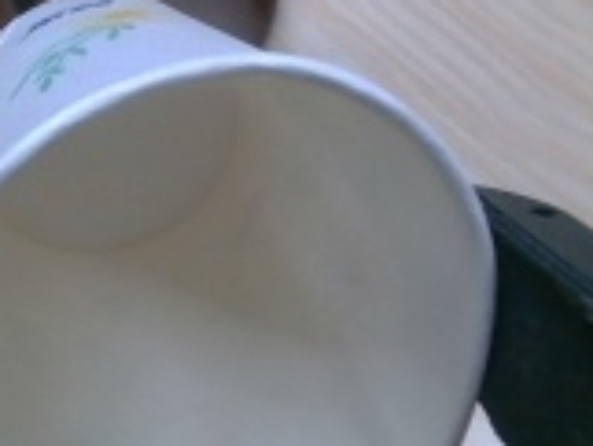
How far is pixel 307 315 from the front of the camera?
0.390 feet

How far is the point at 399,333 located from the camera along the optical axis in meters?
0.101

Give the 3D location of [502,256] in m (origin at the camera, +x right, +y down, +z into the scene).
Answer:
(0.021, 0.003, 0.093)

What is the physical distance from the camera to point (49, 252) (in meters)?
0.154

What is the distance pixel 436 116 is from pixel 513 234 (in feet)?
0.471

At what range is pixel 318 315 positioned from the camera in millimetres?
117

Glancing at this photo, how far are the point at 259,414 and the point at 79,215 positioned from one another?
6.5 centimetres

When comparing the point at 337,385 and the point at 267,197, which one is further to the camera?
the point at 267,197

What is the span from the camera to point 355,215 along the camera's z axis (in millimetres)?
108

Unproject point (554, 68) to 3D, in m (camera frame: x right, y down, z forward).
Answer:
(0.069, -0.043, 0.239)

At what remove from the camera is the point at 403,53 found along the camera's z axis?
0.782 feet

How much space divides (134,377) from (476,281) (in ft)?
0.177

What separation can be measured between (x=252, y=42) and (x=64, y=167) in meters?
0.091

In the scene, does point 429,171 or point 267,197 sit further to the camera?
point 267,197

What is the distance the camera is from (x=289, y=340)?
118 mm

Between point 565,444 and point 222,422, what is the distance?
0.144 feet

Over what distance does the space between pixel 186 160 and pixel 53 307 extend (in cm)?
4.1

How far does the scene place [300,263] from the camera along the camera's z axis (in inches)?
4.89

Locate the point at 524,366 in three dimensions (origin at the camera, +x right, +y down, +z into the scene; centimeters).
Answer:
(2.3, 1.5, 9.1)

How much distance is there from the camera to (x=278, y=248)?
0.132 meters
